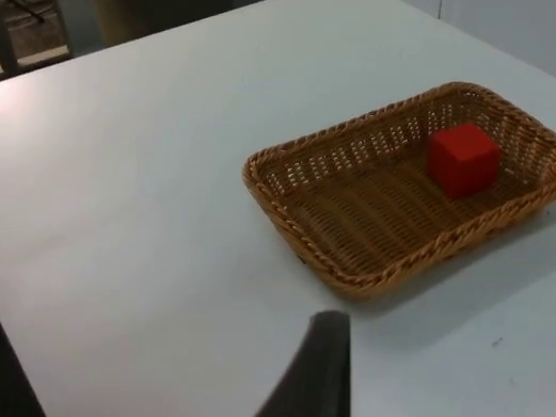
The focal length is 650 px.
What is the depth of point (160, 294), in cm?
56.5
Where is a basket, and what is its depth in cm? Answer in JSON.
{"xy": [347, 192], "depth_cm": 64.8}
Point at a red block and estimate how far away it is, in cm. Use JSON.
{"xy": [463, 161], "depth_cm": 60.7}
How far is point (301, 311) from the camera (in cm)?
55.2
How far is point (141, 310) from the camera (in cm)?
55.1
